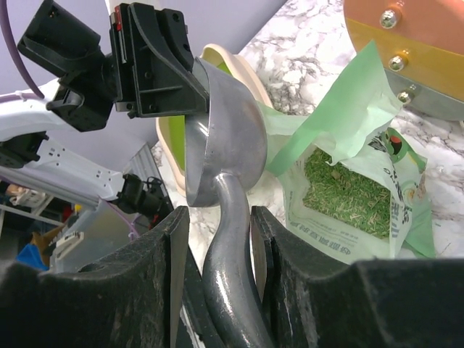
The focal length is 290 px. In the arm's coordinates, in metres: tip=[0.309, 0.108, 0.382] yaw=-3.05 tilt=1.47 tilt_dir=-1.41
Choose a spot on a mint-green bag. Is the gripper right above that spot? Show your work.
Mint-green bag: pixel (349, 125)
Spot straight below the gripper: (374, 299)
Offset right in the image ≈ 0.059 m (measured in the arm's xy plane; from this camera angle, the point appears left of the landing spot)
Offset up in the image ≈ 0.127 m
Image right, in the arm's axes = (cos(yaw), sin(yaw)) = (cos(-3.05), sin(-3.05)) = (-0.996, -0.091)
Image up, in the arm's axes = (-sin(yaw), cos(yaw)) = (0.091, -0.996)
Move = offset right × image right + offset up × image up = 0.059 × (-0.996, -0.091) + 0.127 × (0.091, -0.996) = (-0.047, -0.132) m
New position = tip + move = (0.309, 0.108) + (-0.047, -0.132) = (0.262, -0.024) m
Distance to move = √((-0.047)² + (-0.132)²) = 0.140 m
Lined up (within 0.02 m)? 0.140 ≥ 0.02, so no
